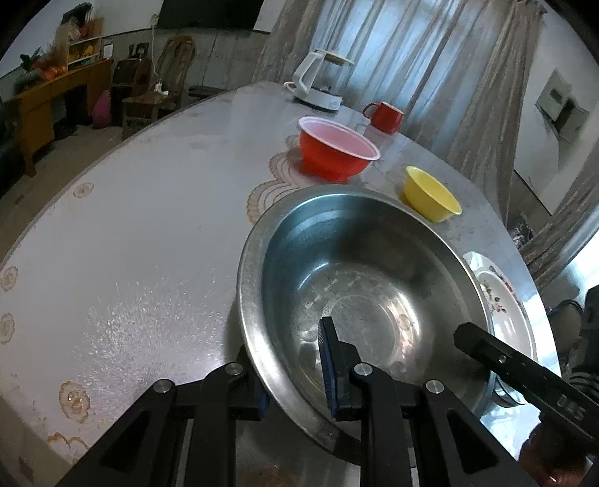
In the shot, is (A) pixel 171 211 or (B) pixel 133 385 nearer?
(B) pixel 133 385

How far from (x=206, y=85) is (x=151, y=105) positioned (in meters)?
0.538

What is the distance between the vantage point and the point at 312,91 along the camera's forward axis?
52.2 cm

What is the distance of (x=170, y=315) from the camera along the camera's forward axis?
126mm

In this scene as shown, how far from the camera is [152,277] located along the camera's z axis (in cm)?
13.7

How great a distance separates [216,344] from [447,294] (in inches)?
6.77

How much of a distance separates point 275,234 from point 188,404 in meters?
0.086

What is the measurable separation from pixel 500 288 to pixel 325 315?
0.265 metres

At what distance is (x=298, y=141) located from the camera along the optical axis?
0.356 meters

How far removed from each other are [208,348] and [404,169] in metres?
0.493

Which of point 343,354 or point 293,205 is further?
point 293,205

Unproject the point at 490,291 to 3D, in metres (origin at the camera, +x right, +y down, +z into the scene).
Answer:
(0.251, 0.057, 0.231)

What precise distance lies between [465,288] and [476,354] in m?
0.062

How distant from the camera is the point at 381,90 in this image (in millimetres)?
1424

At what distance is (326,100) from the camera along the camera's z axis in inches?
21.15

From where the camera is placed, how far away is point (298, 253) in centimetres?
15.0

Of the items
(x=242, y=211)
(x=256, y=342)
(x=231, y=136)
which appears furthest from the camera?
(x=231, y=136)

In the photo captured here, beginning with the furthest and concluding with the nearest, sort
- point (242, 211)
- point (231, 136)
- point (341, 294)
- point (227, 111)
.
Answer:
point (227, 111) → point (231, 136) → point (242, 211) → point (341, 294)

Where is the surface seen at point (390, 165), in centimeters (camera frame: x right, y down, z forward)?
(18.2, -15.9, 43.6)

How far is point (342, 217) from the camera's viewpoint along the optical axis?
16.4 centimetres

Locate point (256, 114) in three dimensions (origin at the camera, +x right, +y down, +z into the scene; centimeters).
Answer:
(-8.0, -24.4, 39.7)

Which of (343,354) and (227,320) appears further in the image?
(227,320)

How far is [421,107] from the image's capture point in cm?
141.1
